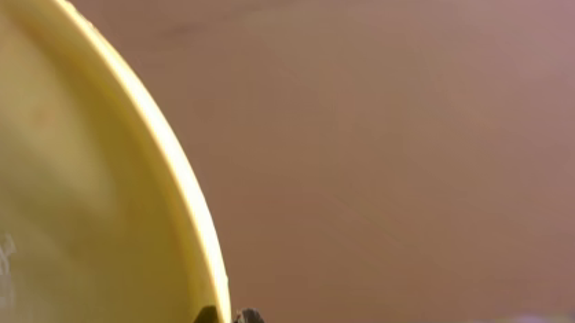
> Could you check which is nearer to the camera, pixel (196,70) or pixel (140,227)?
pixel (140,227)
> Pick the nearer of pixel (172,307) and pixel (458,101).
pixel (172,307)
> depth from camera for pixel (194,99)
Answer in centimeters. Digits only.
48
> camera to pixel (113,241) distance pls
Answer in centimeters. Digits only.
10
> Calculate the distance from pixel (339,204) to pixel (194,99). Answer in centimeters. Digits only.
25
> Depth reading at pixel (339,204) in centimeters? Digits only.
61
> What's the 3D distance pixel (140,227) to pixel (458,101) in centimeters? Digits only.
46
